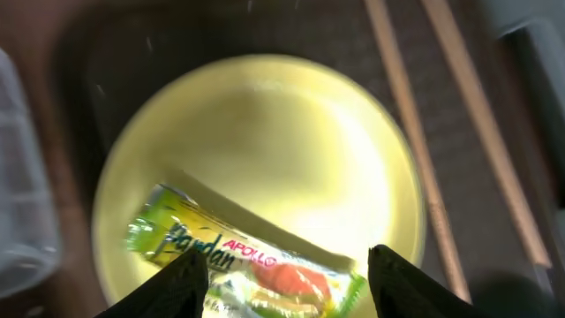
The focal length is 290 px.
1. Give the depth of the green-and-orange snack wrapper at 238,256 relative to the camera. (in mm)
162 millimeters.
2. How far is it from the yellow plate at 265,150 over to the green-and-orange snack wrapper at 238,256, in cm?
6.4 centimeters.
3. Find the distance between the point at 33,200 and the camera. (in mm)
150 millimeters.
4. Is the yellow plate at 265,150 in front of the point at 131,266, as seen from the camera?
Nope.
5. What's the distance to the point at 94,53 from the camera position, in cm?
16.4 centimeters.
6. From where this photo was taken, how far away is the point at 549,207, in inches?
8.6 inches.
